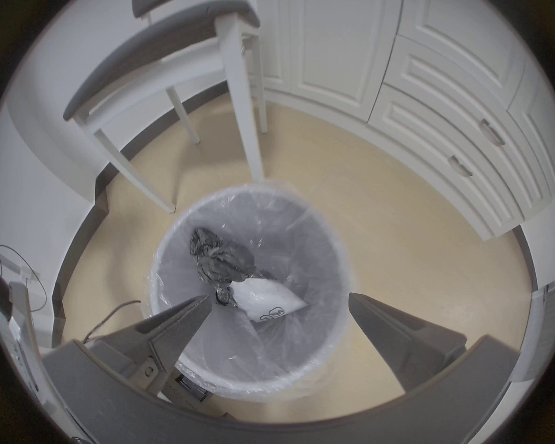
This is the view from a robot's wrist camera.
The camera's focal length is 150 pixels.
How much farther the spot at pixel column 317, row 192 is than the spot at pixel column 218, row 240 from the camera: 247 mm.
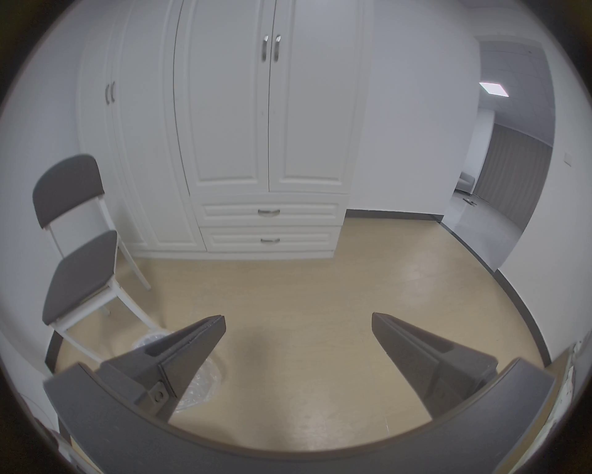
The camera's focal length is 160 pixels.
How much farther the spot at pixel column 352, row 232 is than the spot at pixel column 260, row 202 from the camera: 545 mm.
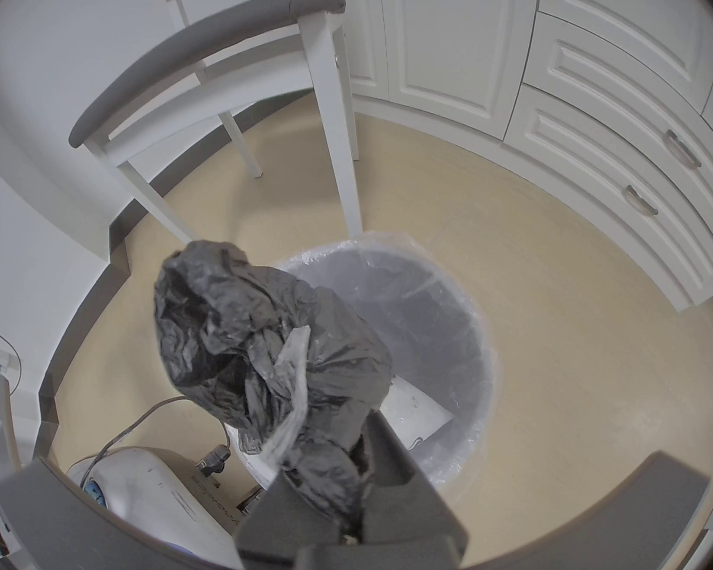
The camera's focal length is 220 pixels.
How much farther the spot at pixel column 450, row 91 is than the spot at pixel column 439, row 326 from the camera: 286 mm.
